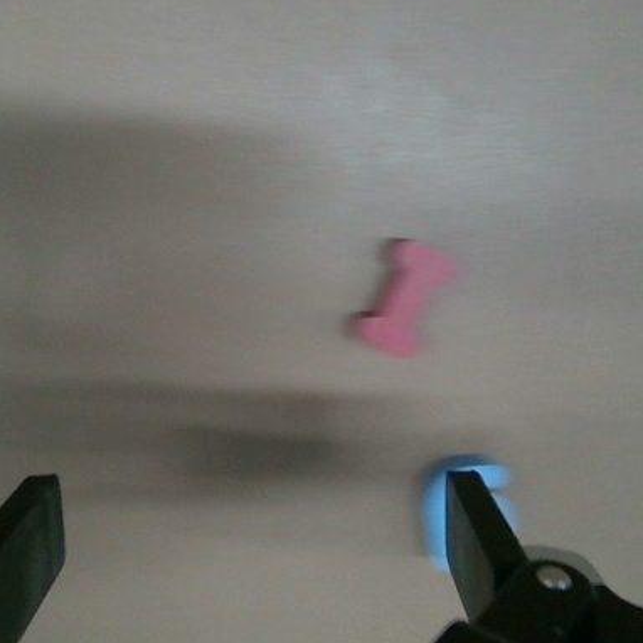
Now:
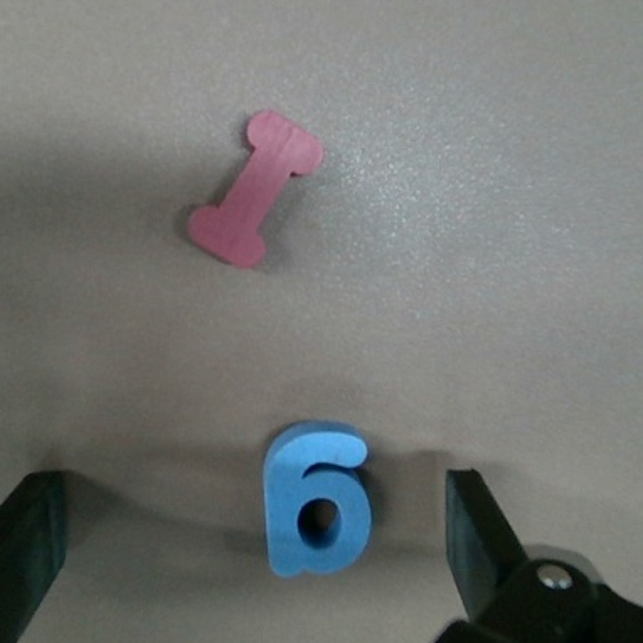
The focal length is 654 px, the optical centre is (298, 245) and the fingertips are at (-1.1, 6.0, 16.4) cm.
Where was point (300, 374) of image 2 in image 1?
[445, 425]
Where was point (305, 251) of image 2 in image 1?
[447, 341]
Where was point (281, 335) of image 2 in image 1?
[431, 399]
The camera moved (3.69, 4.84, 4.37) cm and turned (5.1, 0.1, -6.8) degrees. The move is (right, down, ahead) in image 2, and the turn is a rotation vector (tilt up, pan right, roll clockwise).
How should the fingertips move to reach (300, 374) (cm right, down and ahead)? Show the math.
Match in image 1: (445, 425)
Lens distortion: small
Without the rotation = (445, 425) rotated by (-5.1, -0.1, 6.8) degrees = (422, 506)
Shift in y = 506 − 374 = 132 px
Pixels from centre = 506 − 245 = 261 px
Depth = (focal length × move down − pixels from centre × move ahead) ÷ shift = (654 × 4.84 − 261 × 4.37) ÷ 132 = (3165.36 − 1140.57) ÷ 132 = 2024.79 ÷ 132 = 15.3 cm
Right of the camera = (x − centre x) × depth ÷ focal length = (300 − 298) × 15.3 ÷ 654 = 0.0 cm
Down from the camera = (y − centre y) × depth ÷ focal length = (374 − 245) × 15.3 ÷ 654 = 3.0 cm
From the fingertips = (right, down, depth) − fingertips = (0.0, 3.0, 15.3) − (-1.1, 6.0, 16.4) = (1.1, -3.0, -1.1) cm
Between the fingers? no
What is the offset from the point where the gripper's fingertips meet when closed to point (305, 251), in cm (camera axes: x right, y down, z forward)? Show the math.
Match in image 1: (447, 341)
Lens distortion: small
Without the rotation = (447, 341) rotated by (-5.1, -0.1, 6.8) degrees = (432, 419)
Shift in y = 419 − 251 = 168 px
Pixels from centre = 419 − 245 = 174 px
Depth = (focal length × move down − pixels from centre × move ahead) ÷ shift = (654 × 4.84 − 174 × 4.37) ÷ 168 = (3165.36 − 760.38) ÷ 168 = 2404.98 ÷ 168 = 14.3 cm
Right of the camera = (x − centre x) × depth ÷ focal length = (305 − 298) × 14.3 ÷ 654 = 0.2 cm
Down from the camera = (y − centre y) × depth ÷ focal length = (251 − 245) × 14.3 ÷ 654 = 0.1 cm
From the fingertips = (right, down, depth) − fingertips = (0.2, 0.1, 14.3) − (-1.1, 6.0, 16.4) = (1.3, -5.9, -2.1) cm
Between the fingers? no
